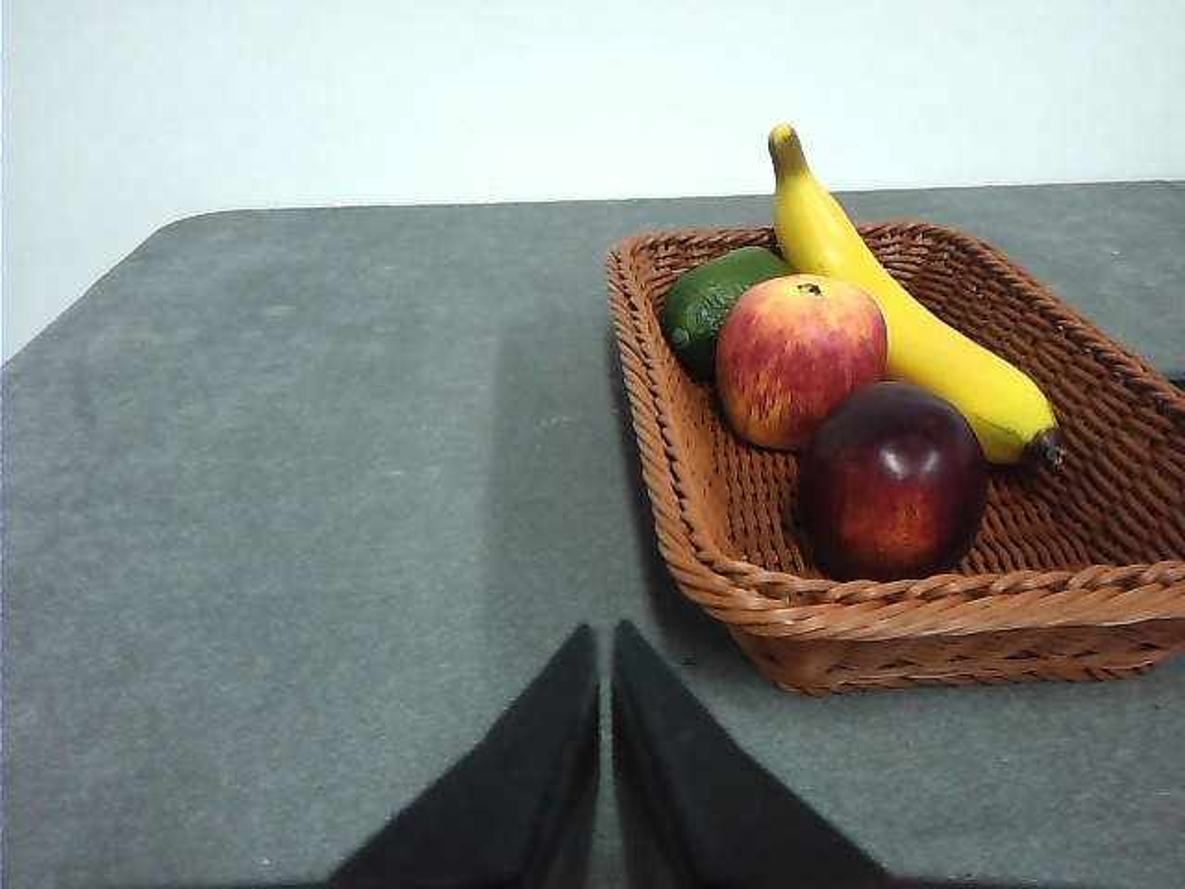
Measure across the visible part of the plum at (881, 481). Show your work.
Real size ≈ 6.1 cm
Opposite edges: (798, 481), (987, 481)
Size in the image = 987 − 798 = 189 px
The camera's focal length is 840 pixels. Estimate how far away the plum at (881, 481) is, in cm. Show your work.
Distance from the camera = focal length × real size ÷ size in the image = 840 × 6.1 ÷ 189 = 27.1 cm
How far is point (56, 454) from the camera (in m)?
0.376
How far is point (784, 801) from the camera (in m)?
0.077
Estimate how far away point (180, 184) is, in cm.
66.8
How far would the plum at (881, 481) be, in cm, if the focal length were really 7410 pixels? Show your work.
Distance from the camera = focal length × real size ÷ size in the image = 7410 × 6.1 ÷ 189 = 239.2 cm
